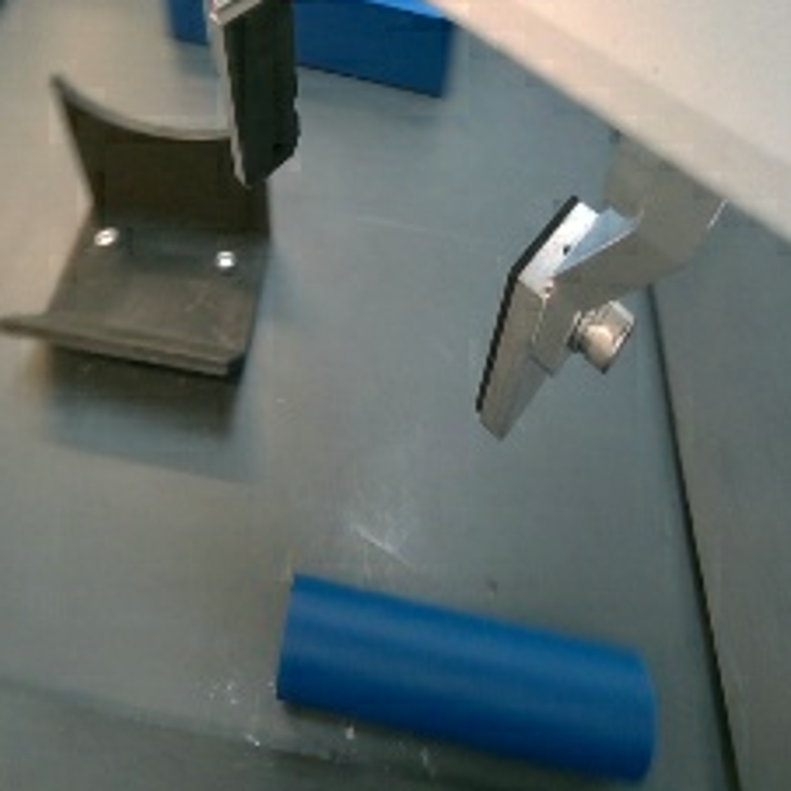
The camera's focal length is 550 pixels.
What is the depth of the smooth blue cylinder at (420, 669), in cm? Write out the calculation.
Actual size ≈ 14.6 cm
Edge pixels: (284, 638), (653, 722)
Size in the image = √((653 - 284)² + (722 - 638)²) = 378 px
Depth = focal length · actual size / size in the image = 550 · 14.6 / 378 = 21.2 cm
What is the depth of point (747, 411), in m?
0.282
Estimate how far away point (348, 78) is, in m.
0.437
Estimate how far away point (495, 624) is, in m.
0.230
